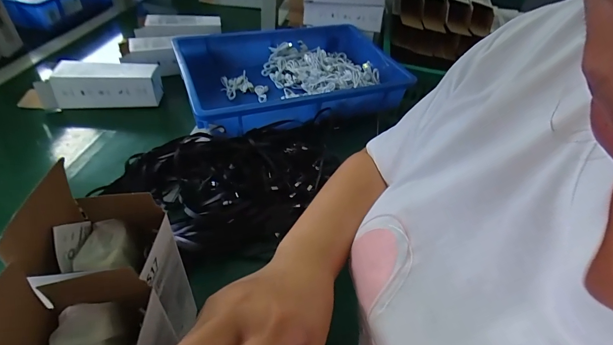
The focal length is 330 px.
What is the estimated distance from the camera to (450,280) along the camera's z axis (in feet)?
0.658

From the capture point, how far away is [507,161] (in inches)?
7.86

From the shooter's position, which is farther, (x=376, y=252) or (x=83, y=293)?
(x=376, y=252)

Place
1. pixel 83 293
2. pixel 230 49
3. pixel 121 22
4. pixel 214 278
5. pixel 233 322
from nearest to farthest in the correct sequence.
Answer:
pixel 233 322
pixel 83 293
pixel 214 278
pixel 230 49
pixel 121 22

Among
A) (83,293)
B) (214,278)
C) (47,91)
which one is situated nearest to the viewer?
(83,293)

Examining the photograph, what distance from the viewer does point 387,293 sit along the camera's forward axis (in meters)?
0.218

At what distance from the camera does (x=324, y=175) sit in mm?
513

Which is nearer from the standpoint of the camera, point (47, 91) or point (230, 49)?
point (47, 91)

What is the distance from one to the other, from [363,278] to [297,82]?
1.775ft

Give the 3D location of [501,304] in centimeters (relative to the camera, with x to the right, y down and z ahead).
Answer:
(10.3, 7.0, 17.4)

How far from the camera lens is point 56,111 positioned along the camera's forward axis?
23.92 inches

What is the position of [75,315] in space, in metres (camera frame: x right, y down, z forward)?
(-0.139, 0.086, 0.196)

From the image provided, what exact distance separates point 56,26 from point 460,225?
1.023m

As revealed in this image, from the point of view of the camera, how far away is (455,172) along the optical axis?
8.88 inches

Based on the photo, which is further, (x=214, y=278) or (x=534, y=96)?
(x=214, y=278)

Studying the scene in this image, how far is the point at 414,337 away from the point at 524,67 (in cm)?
18.7

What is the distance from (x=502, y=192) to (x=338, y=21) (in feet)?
2.436

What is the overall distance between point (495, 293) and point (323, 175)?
348mm

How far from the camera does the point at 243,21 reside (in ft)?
3.913

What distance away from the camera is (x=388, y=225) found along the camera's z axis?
24.6cm

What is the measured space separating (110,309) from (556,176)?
278 mm

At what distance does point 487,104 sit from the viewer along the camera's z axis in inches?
9.01

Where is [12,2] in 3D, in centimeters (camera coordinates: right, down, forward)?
(-65.9, -38.2, 72.7)
